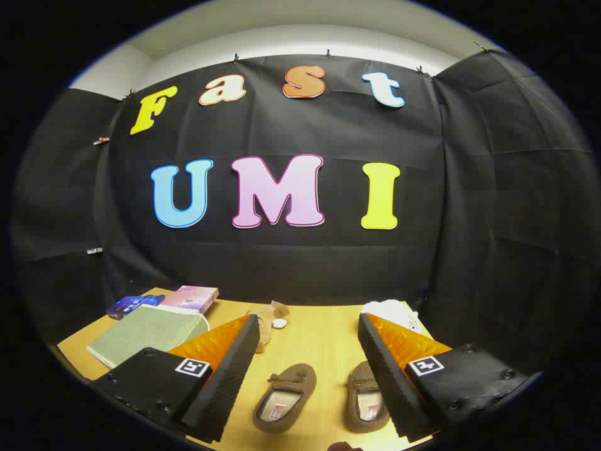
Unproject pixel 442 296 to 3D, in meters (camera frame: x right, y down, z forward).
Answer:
(0.666, 0.381, 0.753)

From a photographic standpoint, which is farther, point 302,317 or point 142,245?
point 142,245

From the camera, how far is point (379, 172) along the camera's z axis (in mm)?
798

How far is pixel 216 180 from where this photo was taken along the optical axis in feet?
2.612

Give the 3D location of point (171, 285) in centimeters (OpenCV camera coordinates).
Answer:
(-65.5, 33.5, 85.8)

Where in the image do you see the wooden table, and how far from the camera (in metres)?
[320,333], 0.542 metres

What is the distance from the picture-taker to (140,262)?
0.851 meters

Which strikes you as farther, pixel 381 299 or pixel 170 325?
pixel 381 299

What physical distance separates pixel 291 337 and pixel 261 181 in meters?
0.646

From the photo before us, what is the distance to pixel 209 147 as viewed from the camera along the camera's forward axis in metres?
0.783

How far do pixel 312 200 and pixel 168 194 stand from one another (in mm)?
655

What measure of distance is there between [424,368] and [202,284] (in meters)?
0.969

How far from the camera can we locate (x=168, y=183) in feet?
2.619

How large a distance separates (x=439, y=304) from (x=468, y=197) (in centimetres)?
58.7

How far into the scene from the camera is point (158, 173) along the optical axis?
2.605 ft

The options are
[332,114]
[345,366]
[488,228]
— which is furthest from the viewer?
[332,114]

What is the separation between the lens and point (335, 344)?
48.1 cm

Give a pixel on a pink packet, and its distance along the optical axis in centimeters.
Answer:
(190, 298), 59.5 centimeters

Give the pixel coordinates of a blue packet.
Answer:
(134, 305)

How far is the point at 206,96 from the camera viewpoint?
760 millimetres
